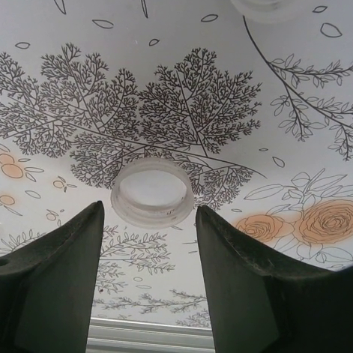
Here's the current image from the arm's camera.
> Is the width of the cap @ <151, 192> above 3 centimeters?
Yep
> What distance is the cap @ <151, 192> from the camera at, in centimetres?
16.0 centimeters
